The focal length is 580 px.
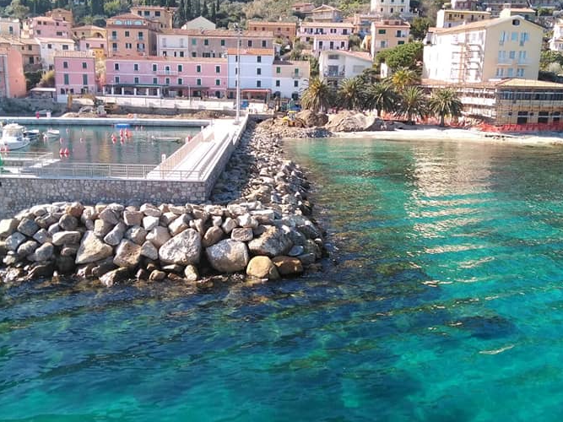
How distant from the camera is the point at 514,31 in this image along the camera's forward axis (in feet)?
228

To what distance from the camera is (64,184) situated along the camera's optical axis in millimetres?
21977

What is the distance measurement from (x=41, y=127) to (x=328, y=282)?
5439 cm

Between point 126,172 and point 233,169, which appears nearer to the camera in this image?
point 126,172

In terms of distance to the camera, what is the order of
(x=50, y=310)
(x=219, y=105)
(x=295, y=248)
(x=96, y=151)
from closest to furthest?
(x=50, y=310) → (x=295, y=248) → (x=96, y=151) → (x=219, y=105)

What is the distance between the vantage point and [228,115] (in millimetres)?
72152

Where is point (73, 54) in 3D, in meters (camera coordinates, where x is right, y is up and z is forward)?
(-27.17, 20.49, 75.65)

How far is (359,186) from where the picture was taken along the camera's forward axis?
32612 mm

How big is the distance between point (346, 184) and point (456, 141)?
2658cm

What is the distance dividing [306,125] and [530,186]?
33838mm

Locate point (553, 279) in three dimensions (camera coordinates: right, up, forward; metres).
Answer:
(8.56, -2.17, 18.55)

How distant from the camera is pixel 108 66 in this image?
78046 millimetres

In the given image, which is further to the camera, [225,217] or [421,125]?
[421,125]

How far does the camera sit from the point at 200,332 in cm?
1429

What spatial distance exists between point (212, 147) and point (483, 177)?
54.5 ft

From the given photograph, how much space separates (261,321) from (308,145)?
3845 centimetres

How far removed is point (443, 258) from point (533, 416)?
931 cm

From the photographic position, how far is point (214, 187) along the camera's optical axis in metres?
25.9

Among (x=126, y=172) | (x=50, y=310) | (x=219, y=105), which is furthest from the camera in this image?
(x=219, y=105)

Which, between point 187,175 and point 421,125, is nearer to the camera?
point 187,175

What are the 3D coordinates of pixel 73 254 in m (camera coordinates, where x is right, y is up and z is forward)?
(-6.66, -1.39, 18.46)

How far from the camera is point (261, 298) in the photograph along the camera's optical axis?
647 inches

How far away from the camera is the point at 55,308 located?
613 inches
